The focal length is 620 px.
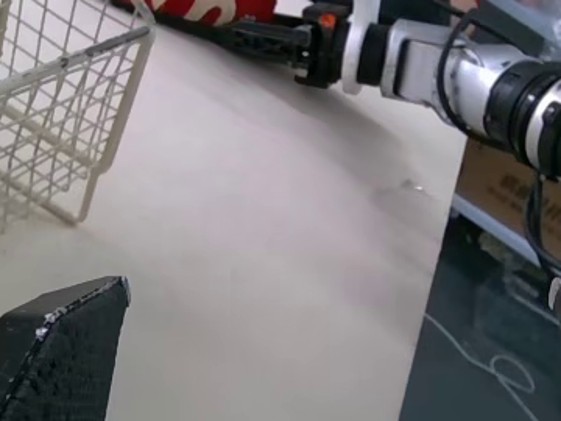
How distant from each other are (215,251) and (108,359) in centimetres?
23.9

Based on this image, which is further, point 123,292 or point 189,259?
point 189,259

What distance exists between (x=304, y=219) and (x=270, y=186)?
0.105 ft

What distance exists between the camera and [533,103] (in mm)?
397

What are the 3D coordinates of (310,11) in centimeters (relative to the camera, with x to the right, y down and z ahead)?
(2.4, -15.7, 49.6)

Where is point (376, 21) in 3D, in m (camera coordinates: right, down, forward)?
(0.075, -0.149, 0.491)

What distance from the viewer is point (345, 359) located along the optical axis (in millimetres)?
312

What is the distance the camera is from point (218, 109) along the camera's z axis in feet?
1.45

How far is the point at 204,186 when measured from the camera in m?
0.37

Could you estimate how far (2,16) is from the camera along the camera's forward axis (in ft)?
0.89

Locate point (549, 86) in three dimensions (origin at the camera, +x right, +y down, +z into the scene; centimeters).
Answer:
(17.1, -7.9, 39.3)

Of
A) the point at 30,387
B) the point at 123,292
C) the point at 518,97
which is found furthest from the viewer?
the point at 518,97

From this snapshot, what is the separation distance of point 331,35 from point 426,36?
0.07m

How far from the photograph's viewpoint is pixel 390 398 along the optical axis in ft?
1.00

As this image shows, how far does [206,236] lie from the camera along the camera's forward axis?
0.34 meters

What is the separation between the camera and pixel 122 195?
0.33 m

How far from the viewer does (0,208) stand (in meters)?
0.29

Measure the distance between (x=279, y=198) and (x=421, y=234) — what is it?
11.5cm

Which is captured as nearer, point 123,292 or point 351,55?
point 123,292

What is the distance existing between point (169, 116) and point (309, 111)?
0.14 metres

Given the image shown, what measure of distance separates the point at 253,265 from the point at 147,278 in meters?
0.06

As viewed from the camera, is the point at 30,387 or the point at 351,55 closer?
the point at 30,387

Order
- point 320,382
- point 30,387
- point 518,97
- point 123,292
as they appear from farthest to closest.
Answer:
point 518,97 > point 320,382 > point 123,292 > point 30,387
